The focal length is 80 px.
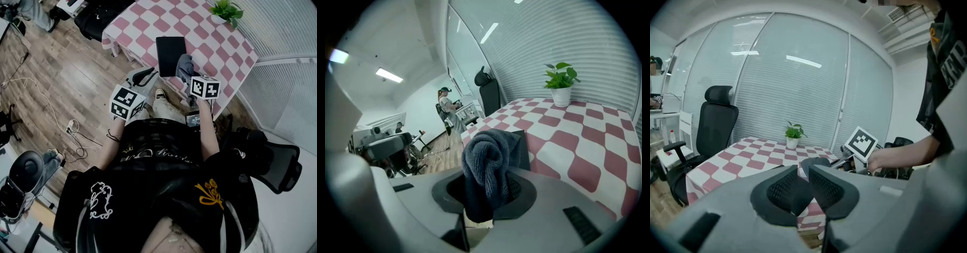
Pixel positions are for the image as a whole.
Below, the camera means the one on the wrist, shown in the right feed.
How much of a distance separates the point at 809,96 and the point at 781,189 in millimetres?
772

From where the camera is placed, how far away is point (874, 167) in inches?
6.75

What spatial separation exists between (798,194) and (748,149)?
413 mm

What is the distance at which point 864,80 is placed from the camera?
86.0 cm

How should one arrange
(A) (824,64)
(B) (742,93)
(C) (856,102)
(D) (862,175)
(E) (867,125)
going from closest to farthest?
1. (D) (862,175)
2. (B) (742,93)
3. (A) (824,64)
4. (C) (856,102)
5. (E) (867,125)

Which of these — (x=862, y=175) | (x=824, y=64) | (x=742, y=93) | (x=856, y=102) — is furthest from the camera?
(x=856, y=102)

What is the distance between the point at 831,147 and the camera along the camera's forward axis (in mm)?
861

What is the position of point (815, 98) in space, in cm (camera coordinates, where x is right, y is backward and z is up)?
(7.2, -76.8, 27.9)

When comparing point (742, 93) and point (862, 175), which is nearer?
point (862, 175)

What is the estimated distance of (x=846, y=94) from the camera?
0.824m

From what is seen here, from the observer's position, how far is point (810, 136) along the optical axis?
81.2 cm

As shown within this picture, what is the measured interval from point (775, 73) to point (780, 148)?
69.2cm

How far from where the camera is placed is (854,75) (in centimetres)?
81.9

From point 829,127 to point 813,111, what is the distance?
251mm

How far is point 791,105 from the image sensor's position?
733mm

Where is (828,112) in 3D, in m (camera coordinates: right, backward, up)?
(0.207, -0.816, 0.143)

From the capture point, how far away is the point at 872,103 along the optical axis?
92.7cm

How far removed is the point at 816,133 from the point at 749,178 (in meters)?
0.773

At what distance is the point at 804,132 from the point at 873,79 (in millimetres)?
1217

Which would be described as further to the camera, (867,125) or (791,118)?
(867,125)

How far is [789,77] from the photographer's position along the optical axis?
2.260ft

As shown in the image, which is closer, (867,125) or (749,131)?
(749,131)

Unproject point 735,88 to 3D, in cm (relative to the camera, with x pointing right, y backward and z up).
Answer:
(-69.4, -56.6, 37.7)
